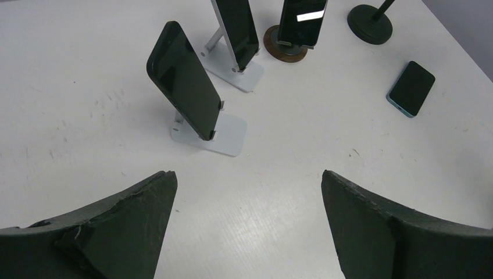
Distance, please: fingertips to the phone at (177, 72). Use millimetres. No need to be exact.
146mm
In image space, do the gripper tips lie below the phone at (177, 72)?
Yes
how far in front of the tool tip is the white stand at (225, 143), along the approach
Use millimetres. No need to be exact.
166mm
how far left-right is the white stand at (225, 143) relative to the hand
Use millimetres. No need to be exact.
Left: 37mm
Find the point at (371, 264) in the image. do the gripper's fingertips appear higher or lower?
Higher
